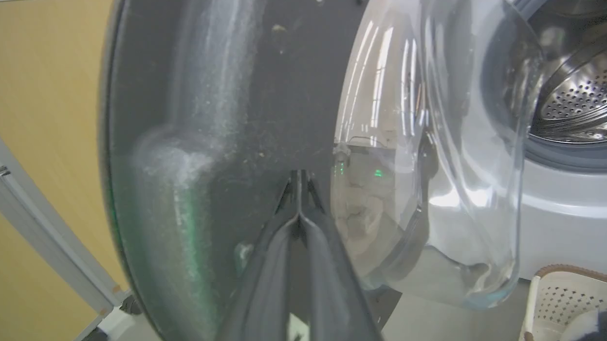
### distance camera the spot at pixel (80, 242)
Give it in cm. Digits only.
45.1

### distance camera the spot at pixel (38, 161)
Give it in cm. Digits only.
40.0

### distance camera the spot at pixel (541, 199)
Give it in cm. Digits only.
42.7

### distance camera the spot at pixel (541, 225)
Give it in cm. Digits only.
43.6

